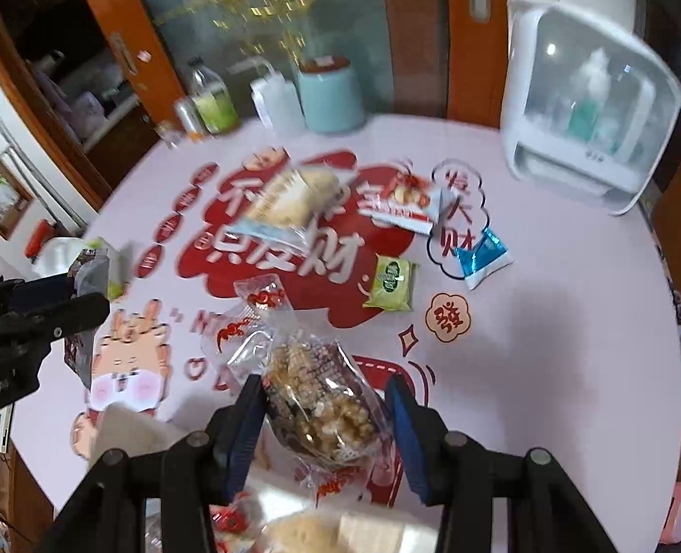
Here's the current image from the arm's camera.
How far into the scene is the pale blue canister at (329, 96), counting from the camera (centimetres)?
43.9 cm
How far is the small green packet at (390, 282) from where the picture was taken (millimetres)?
314 mm
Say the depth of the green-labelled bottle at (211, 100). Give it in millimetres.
492 mm
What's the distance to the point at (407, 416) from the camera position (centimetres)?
8.8 cm
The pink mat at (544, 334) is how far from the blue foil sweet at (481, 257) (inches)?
4.5 in
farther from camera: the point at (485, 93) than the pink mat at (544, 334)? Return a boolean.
true
